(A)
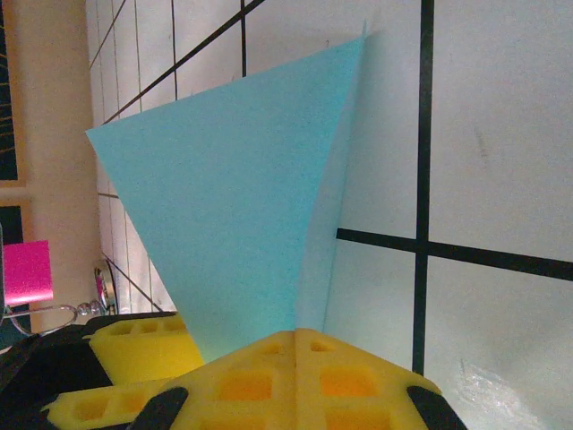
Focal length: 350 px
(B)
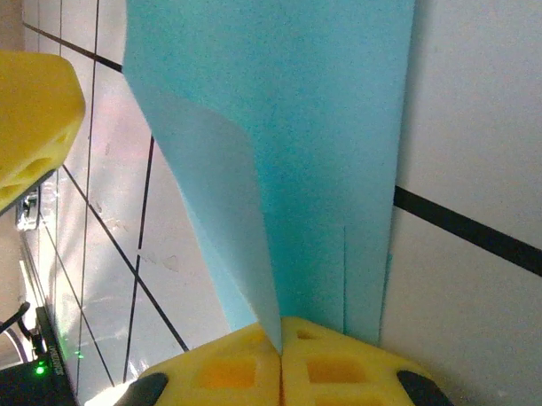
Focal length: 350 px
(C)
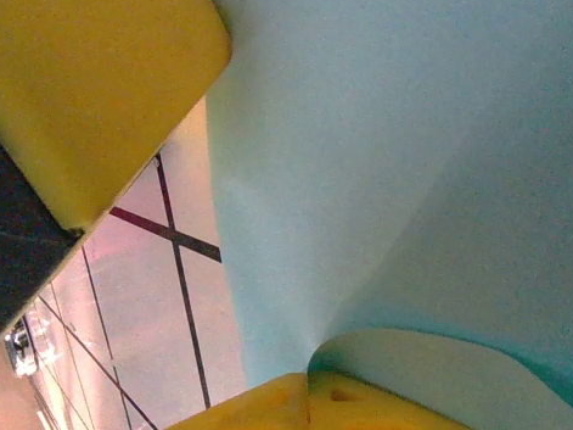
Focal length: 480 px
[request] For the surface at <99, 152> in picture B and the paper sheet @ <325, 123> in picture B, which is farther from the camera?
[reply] The surface at <99, 152> in picture B
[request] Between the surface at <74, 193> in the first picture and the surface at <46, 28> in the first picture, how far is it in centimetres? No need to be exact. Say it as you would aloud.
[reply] Twenty-seven centimetres
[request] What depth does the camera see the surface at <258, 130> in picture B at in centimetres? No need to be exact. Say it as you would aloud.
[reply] Nine centimetres
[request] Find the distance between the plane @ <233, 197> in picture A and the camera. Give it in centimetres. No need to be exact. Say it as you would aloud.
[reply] Thirteen centimetres
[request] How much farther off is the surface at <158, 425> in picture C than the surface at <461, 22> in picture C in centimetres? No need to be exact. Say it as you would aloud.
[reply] Fifteen centimetres
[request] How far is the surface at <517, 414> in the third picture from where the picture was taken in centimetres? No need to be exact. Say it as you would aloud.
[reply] Six centimetres
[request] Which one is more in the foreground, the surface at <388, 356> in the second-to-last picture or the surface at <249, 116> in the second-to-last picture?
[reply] The surface at <388, 356> in the second-to-last picture
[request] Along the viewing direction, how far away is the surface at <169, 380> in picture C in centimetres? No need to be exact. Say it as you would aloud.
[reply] Seventeen centimetres
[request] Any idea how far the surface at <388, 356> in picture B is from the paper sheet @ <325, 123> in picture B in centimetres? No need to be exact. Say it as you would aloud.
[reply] Five centimetres
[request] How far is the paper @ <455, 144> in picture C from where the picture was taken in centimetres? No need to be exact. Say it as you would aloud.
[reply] Six centimetres
